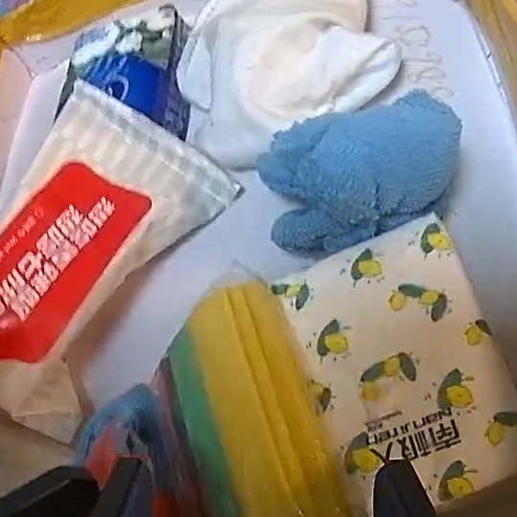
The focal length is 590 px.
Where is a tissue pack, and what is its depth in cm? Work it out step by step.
Location: (413, 348)
Endpoints: (319, 415), (495, 340)
Size in the image = sqrt((495 - 319)^2 + (415 - 340)^2) = 191 px
Physical size ≈ 4.7 cm
Distance from the camera = focal length * physical size / size in the image = 590 * 4.7 / 191 = 14.5 cm
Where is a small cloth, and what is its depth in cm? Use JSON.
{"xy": [365, 180], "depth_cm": 14.6}
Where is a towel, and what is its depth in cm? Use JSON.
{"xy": [307, 41], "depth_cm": 18.3}
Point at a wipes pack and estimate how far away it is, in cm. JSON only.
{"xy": [87, 242], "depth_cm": 18.9}
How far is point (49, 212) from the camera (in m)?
0.191
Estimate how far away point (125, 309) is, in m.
0.208
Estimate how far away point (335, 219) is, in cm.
15.5
